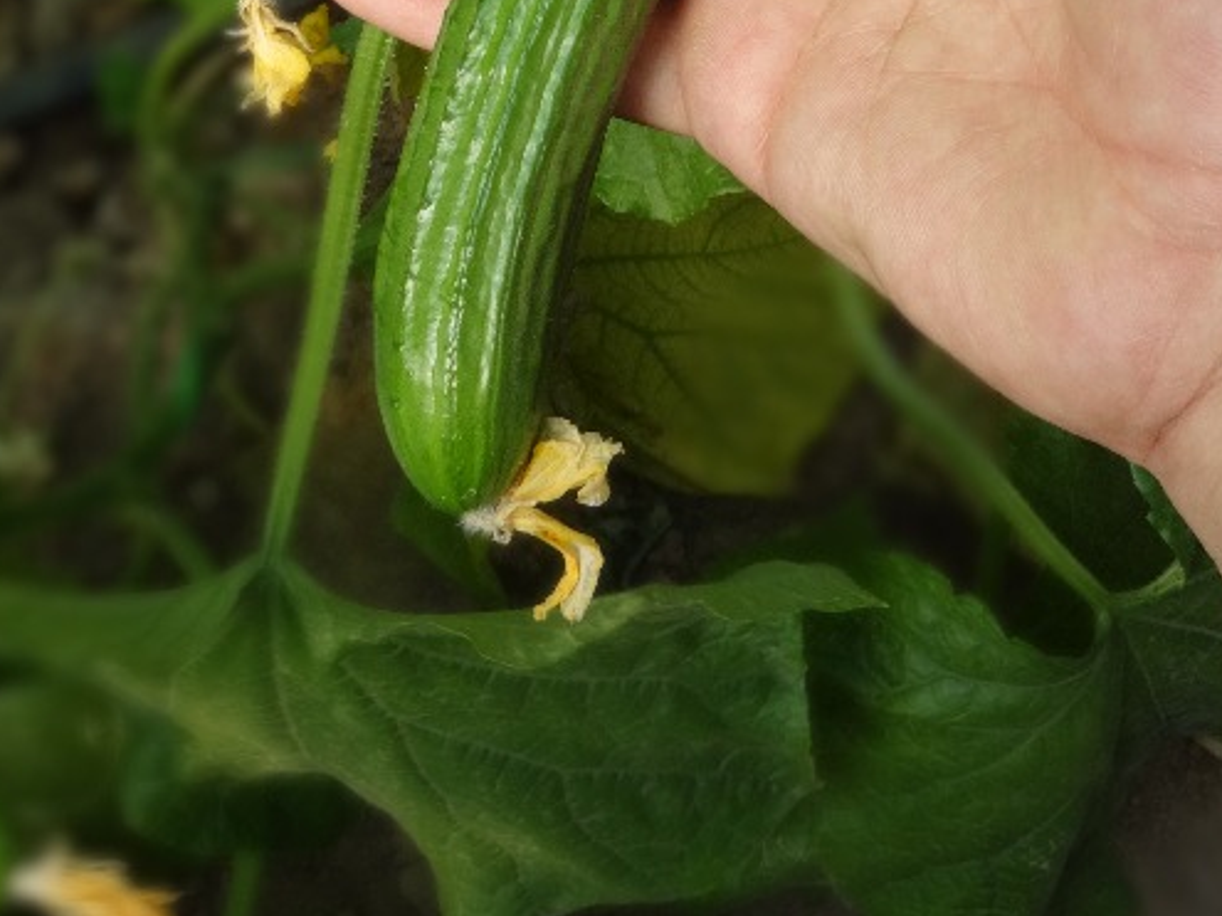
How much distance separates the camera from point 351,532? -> Around 51.6 centimetres.
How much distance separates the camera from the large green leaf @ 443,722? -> Around 48.9 centimetres.
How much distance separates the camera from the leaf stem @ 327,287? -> Around 52.0 centimetres.
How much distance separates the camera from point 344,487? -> Around 52.0 centimetres.
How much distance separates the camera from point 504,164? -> Around 47.6 centimetres.
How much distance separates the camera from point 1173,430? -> Around 47.6 centimetres.
